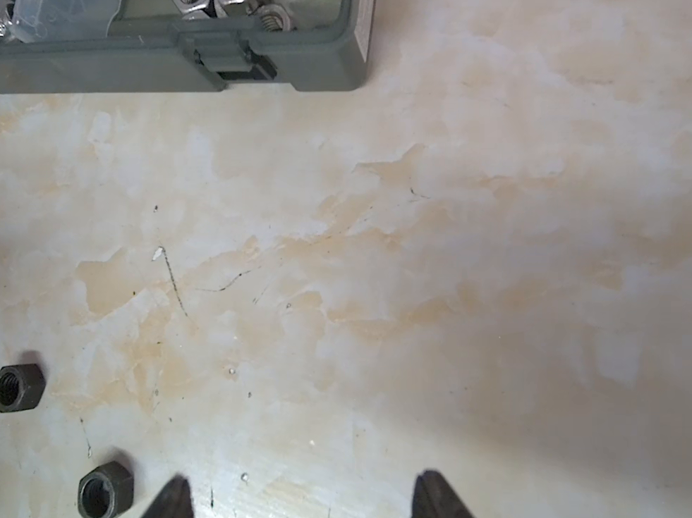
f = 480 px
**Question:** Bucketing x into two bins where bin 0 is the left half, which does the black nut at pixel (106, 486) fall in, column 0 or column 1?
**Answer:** column 0

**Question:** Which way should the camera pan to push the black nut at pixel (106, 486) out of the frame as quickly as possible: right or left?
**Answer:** right

